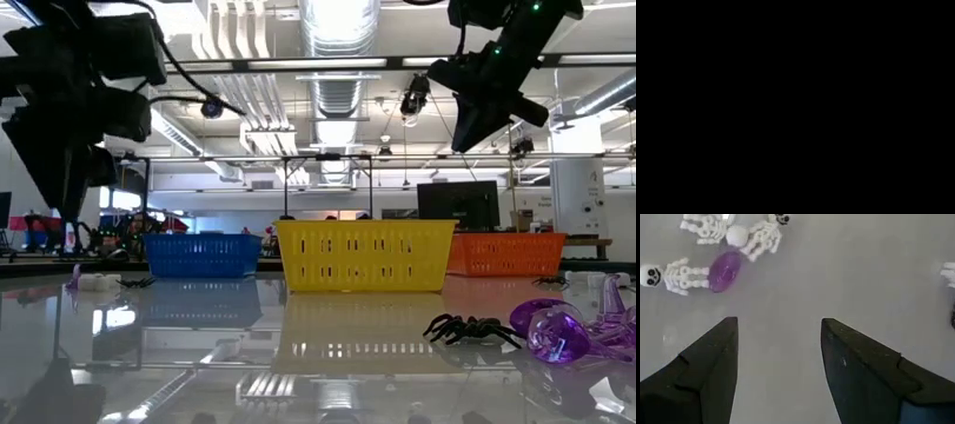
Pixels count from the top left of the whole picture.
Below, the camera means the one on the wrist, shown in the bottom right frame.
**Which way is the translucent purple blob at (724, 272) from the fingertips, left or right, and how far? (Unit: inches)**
1.0 in to the left.

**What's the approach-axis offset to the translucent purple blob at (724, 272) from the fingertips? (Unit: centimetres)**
6.2 cm.

